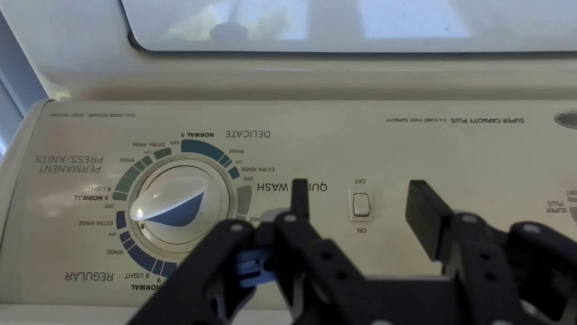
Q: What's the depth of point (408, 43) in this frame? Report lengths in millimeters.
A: 257
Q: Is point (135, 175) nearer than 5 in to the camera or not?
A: No.
